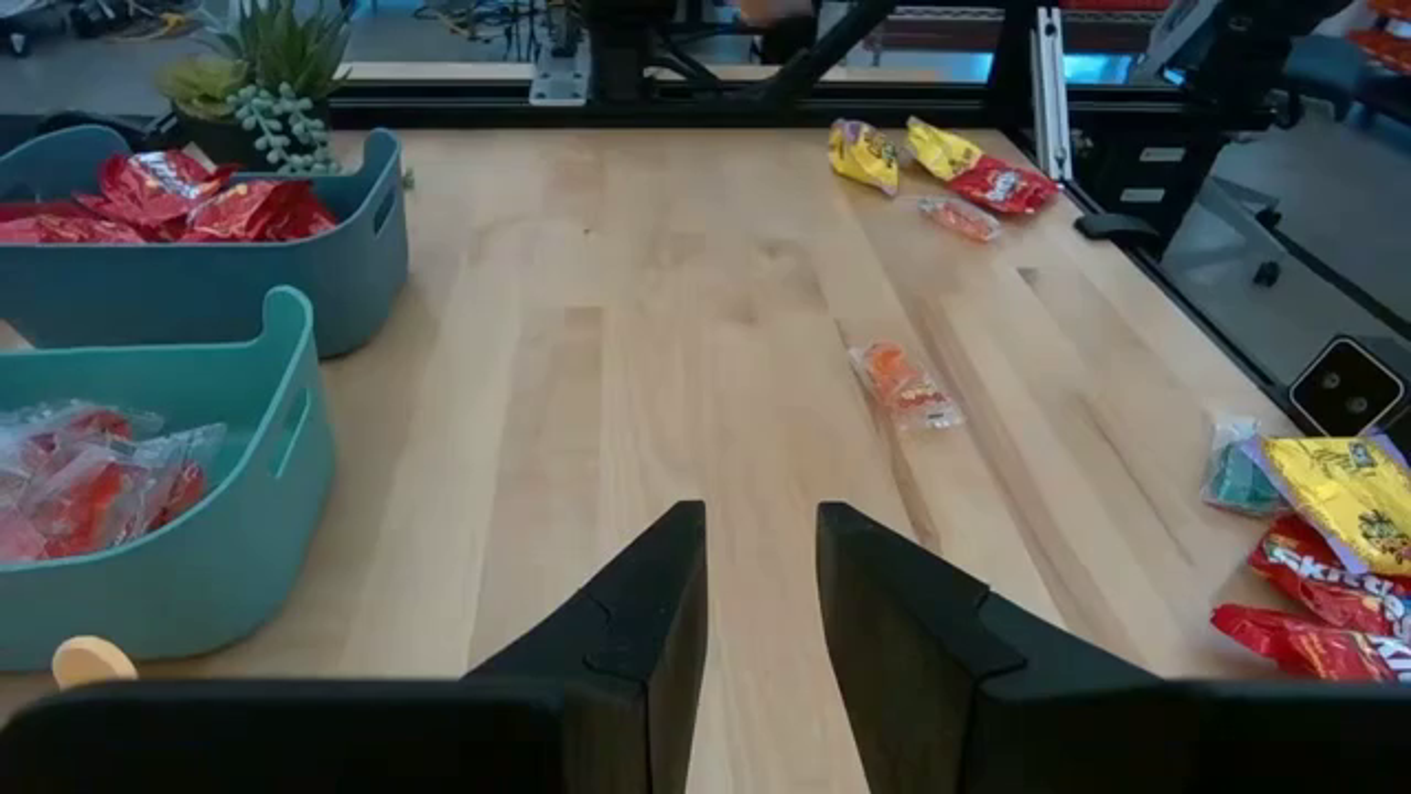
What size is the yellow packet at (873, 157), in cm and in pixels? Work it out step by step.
Physical size ≈ 6.4 cm
Opposite edges: (829, 138), (898, 168)
Size in pixels = √((898 − 829)² + (168 − 138)²) = 75 px
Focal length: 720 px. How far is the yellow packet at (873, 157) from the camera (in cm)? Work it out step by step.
Depth = focal length × physical size / size in pixels = 720 × 6.4 / 75 = 61.4 cm
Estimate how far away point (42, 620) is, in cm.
21.6
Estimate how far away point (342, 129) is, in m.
0.625
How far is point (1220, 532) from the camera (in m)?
0.324
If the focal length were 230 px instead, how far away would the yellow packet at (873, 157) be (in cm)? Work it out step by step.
Depth = focal length × physical size / size in pixels = 230 × 6.4 / 75 = 19.6 cm
